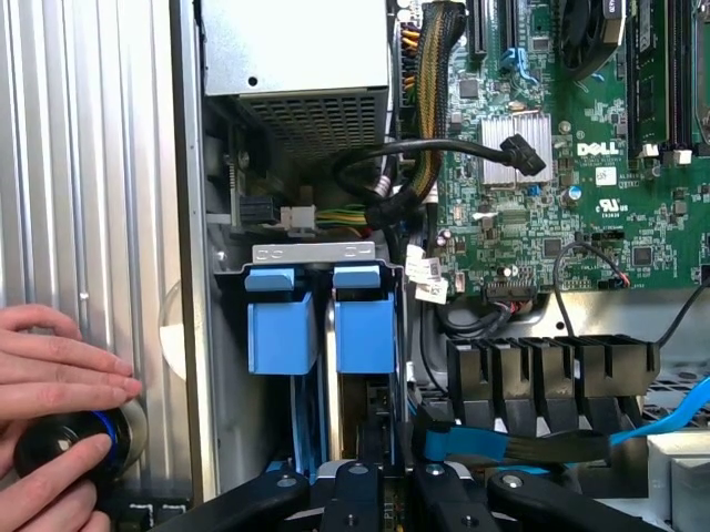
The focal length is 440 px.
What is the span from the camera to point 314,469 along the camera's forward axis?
0.185 meters

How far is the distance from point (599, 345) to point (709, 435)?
0.067m

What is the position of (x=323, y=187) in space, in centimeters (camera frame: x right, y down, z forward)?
(-2.0, -5.5, 29.1)

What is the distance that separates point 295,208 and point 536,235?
0.167 m

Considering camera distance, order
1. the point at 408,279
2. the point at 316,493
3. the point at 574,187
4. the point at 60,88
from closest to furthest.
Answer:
the point at 316,493 → the point at 408,279 → the point at 574,187 → the point at 60,88

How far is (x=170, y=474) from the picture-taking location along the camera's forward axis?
326mm

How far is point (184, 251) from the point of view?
0.476ft

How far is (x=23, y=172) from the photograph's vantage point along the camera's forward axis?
1.070 ft

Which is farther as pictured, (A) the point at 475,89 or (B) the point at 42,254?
(B) the point at 42,254

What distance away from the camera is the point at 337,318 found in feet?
0.512

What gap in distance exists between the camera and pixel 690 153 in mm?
263

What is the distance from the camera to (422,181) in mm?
217

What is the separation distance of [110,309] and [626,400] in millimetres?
340

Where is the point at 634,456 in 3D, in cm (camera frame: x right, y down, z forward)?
(13.6, 9.0, 20.9)

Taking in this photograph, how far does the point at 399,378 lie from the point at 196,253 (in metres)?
0.086

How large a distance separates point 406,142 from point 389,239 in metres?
0.083

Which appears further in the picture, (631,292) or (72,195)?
(72,195)

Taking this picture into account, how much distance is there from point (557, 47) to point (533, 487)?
0.285 m

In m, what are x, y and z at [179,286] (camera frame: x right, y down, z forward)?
(-0.130, 0.011, 0.324)

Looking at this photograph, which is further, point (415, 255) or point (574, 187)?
point (574, 187)

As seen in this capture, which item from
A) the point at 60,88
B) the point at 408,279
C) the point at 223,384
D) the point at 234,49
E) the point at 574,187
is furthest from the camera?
the point at 60,88

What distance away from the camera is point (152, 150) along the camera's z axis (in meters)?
0.322

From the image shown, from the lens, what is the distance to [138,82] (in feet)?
1.052
